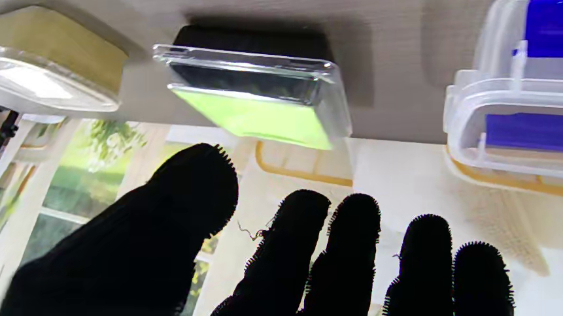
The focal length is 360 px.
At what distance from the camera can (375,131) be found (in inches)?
17.92

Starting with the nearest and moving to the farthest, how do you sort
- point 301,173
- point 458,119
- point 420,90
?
1. point 458,119
2. point 420,90
3. point 301,173

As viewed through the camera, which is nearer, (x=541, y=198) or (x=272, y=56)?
(x=272, y=56)

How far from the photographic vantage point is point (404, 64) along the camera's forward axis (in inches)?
11.35

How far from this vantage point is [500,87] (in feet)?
0.551

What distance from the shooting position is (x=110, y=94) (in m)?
0.390

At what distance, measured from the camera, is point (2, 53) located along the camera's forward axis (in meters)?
0.335

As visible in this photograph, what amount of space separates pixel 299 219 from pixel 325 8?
6.95 inches

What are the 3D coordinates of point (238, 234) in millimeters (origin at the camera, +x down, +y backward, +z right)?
(106, -508, -58)

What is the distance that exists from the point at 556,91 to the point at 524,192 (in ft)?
0.914

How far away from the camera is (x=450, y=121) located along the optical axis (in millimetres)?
206

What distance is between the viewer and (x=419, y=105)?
354 mm

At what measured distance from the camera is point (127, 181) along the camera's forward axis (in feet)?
2.264

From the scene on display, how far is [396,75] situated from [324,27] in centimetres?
8.5

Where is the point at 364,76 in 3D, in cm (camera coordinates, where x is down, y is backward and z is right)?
(-7.6, -32.4, 7.7)

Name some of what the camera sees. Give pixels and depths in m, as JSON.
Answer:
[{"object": "tan box", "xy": [38, 59], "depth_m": 0.341}]

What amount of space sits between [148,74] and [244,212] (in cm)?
22.6

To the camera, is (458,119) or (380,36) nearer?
(458,119)
